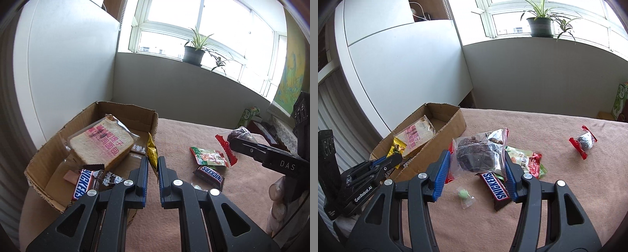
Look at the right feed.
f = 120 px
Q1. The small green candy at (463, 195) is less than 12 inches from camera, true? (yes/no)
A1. yes

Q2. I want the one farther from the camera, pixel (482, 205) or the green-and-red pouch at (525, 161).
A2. the green-and-red pouch at (525, 161)

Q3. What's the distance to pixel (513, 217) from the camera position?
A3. 12.9 centimeters

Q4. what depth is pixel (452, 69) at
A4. 61.2 centimeters

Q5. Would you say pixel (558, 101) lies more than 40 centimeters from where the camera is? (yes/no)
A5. yes

